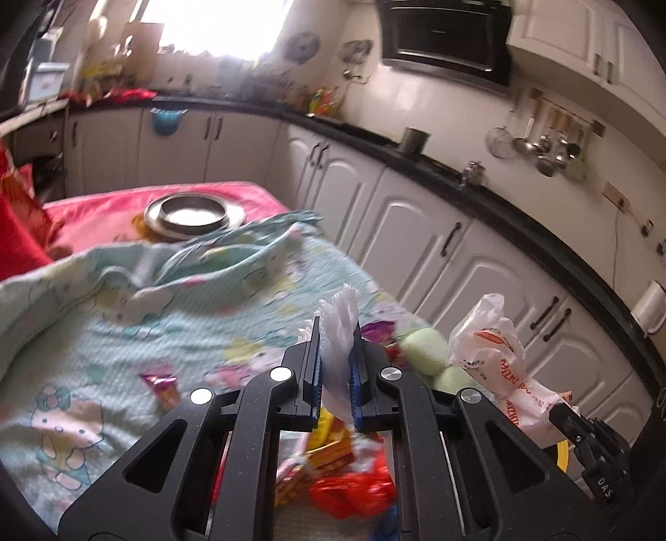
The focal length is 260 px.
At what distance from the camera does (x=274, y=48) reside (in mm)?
1397

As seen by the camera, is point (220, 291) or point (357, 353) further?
point (220, 291)

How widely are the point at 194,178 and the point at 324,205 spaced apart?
30.24 inches

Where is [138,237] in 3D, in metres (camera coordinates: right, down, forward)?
(-0.323, -0.045, 0.336)

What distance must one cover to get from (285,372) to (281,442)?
170mm

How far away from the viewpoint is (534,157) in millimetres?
882

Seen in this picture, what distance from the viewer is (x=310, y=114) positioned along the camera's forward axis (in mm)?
1357

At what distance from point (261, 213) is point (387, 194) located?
0.569m

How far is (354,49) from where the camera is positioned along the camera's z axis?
150.3 centimetres

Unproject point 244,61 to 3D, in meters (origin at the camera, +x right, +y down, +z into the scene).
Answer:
(-0.647, -1.481, 1.348)

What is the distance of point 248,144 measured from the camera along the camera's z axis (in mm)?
1334

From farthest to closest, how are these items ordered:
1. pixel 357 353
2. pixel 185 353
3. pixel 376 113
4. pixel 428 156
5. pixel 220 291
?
1. pixel 376 113
2. pixel 428 156
3. pixel 220 291
4. pixel 185 353
5. pixel 357 353

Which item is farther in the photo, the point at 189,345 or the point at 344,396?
the point at 189,345

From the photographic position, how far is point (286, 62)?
1.523 m

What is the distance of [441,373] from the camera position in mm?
291

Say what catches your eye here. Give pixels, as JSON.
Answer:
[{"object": "cartoon-print cloth", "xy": [104, 317]}]

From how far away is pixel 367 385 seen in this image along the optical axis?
76 millimetres

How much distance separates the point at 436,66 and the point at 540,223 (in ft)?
3.369
